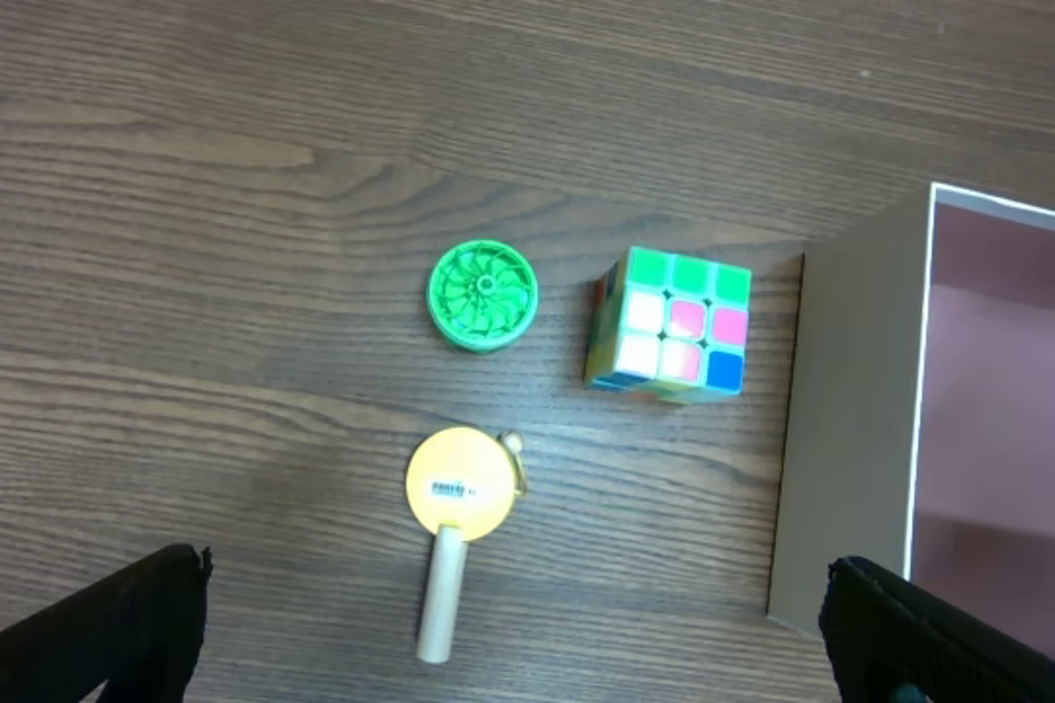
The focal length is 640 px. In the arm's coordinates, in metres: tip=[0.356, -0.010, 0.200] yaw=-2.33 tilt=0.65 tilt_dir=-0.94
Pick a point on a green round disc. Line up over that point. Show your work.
Green round disc: at (483, 282)
Going straight down, the gripper lands at: (455, 507)
Error right in the image ≈ 0.010 m
Error up in the image ≈ 0.102 m
Image right, in the arm's axes = (cos(yaw), sin(yaw)) = (cos(-2.33), sin(-2.33)) = (-0.688, -0.725)
Image up, in the arm's axes = (-sin(yaw), cos(yaw)) = (0.725, -0.688)
Move = error right × image right + error up × image up = 0.010 × (-0.688, -0.725) + 0.102 × (0.725, -0.688) = (0.067, -0.077) m
New position = tip + move = (0.356, -0.010) + (0.067, -0.077) = (0.423, -0.087) m
Distance to move = √(0.067² + (-0.077)²) = 0.102 m
Already lined up (within 0.02 m)? 0.102 ≥ 0.02, so no
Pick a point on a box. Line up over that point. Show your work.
Box: at (960, 479)
Going straight down, the gripper lands at: (455, 507)
Error right in the image ≈ 0.265 m
Error up in the image ≈ 0.013 m
Image right, in the arm's axes = (cos(yaw), sin(yaw)) = (cos(-2.33), sin(-2.33)) = (-0.688, -0.725)
Image up, in the arm's axes = (-sin(yaw), cos(yaw)) = (0.725, -0.688)
Move = error right × image right + error up × image up = 0.265 × (-0.688, -0.725) + 0.013 × (0.725, -0.688) = (-0.173, -0.201) m
New position = tip + move = (0.356, -0.010) + (-0.173, -0.201) = (0.183, -0.211) m
Distance to move = √((-0.173)² + (-0.201)²) = 0.265 m
Already lined up (within 0.02 m)? 0.265 ≥ 0.02, so no
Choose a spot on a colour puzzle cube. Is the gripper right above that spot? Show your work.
Colour puzzle cube: at (669, 299)
Going straight down, the gripper lands at: (455, 507)
Error right in the image ≈ 0.086 m
Error up in the image ≈ 0.088 m
Image right, in the arm's axes = (cos(yaw), sin(yaw)) = (cos(-2.33), sin(-2.33)) = (-0.688, -0.725)
Image up, in the arm's axes = (-sin(yaw), cos(yaw)) = (0.725, -0.688)
Move = error right × image right + error up × image up = 0.086 × (-0.688, -0.725) + 0.088 × (0.725, -0.688) = (0.005, -0.123) m
New position = tip + move = (0.356, -0.010) + (0.005, -0.123) = (0.361, -0.133) m
Distance to move = √(0.005² + (-0.123)²) = 0.123 m
Lined up (within 0.02 m)? 0.123 ≥ 0.02, so no
